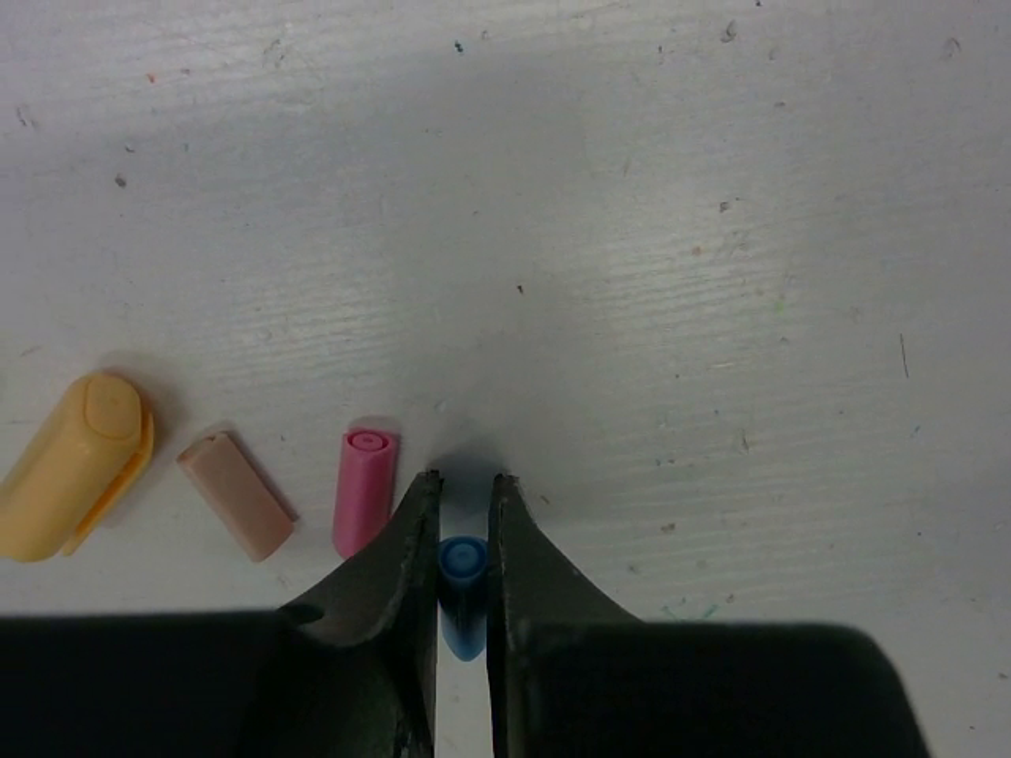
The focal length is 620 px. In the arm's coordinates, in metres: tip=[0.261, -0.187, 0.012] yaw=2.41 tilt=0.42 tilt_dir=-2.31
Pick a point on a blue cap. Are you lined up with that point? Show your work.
Blue cap: pixel (462, 566)
Where the gripper would land: (481, 485)
Error right in the image ~ -0.003 m
Error up in the image ~ 0.006 m (measured in the arm's xy plane; from this camera angle, the point appears below the landing spot)
Image right, in the arm's axes = (cos(yaw), sin(yaw)) = (cos(2.41), sin(2.41)) = (-0.744, 0.668)
Image up, in the arm's axes = (-sin(yaw), cos(yaw)) = (-0.668, -0.744)
Move = error right * image right + error up * image up = -0.003 * (-0.744, 0.668) + 0.006 * (-0.668, -0.744) = (-0.002, -0.006) m
New position = tip + move = (0.261, -0.187) + (-0.002, -0.006) = (0.259, -0.193) m
Distance to move = sqrt((-0.002)**2 + (-0.006)**2) = 0.006 m
Lined up (within 0.02 m)? 0.006 < 0.02, so yes
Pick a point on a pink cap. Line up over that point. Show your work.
Pink cap: pixel (365, 487)
Where the gripper would land: (481, 485)
Error right in the image ~ -0.026 m
Error up in the image ~ 0.002 m
Image right, in the arm's axes = (cos(yaw), sin(yaw)) = (cos(2.41), sin(2.41)) = (-0.744, 0.668)
Image up, in the arm's axes = (-sin(yaw), cos(yaw)) = (-0.668, -0.744)
Move = error right * image right + error up * image up = -0.026 * (-0.744, 0.668) + 0.002 * (-0.668, -0.744) = (0.018, -0.019) m
New position = tip + move = (0.261, -0.187) + (0.018, -0.019) = (0.279, -0.206) m
Distance to move = sqrt(0.018**2 + (-0.019)**2) = 0.026 m
Already lined up (within 0.02 m)? 0.026 >= 0.02, so no
